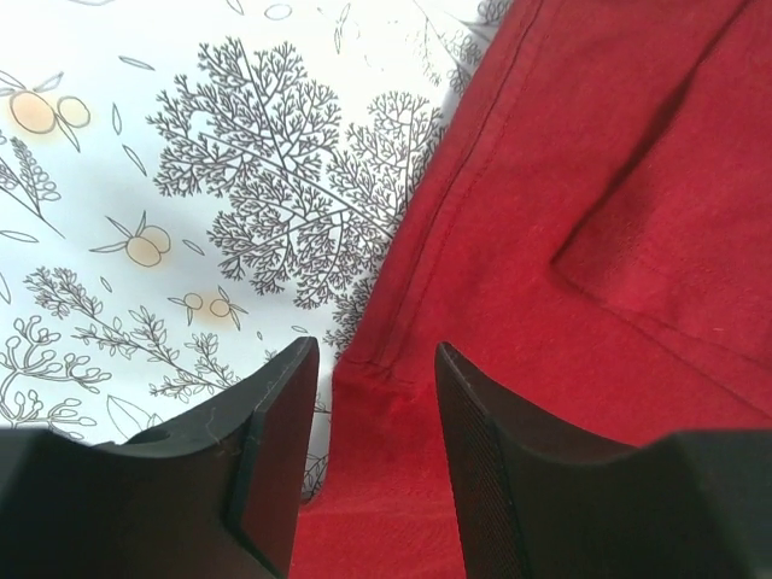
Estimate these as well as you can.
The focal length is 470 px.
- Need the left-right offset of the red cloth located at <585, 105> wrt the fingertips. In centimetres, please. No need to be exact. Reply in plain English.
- The left-right offset of the red cloth located at <585, 105> with respect to the end effector is 6 cm right.
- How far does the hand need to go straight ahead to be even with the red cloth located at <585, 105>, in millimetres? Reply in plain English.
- The along-axis distance from the fingertips to the red cloth located at <585, 105> works out to 49 mm.
